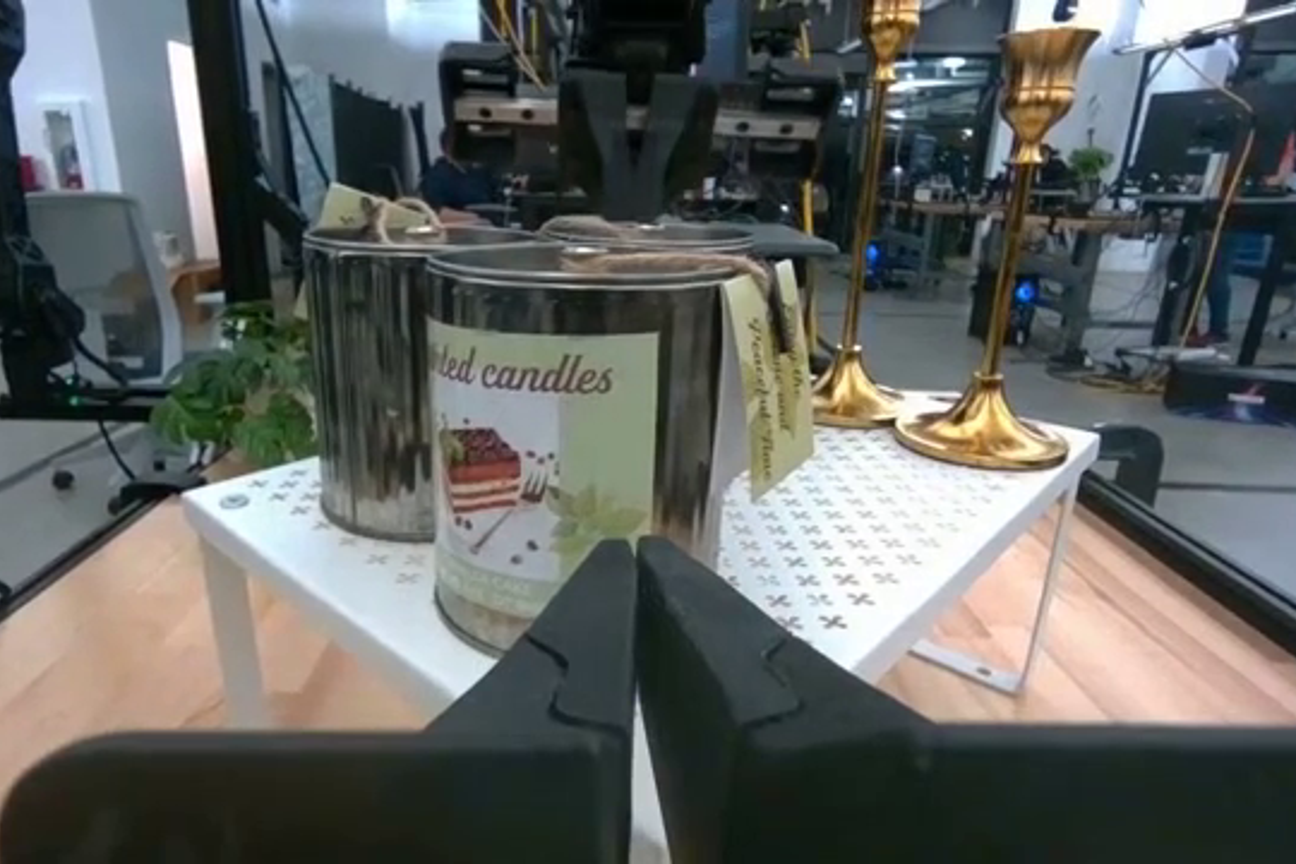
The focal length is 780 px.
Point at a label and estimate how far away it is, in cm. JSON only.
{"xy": [546, 399], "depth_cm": 15.8}
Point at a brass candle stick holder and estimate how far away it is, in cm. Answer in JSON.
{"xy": [978, 435], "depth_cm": 31.6}
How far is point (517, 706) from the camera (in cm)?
6.1
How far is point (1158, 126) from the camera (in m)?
3.57
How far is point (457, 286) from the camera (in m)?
0.16
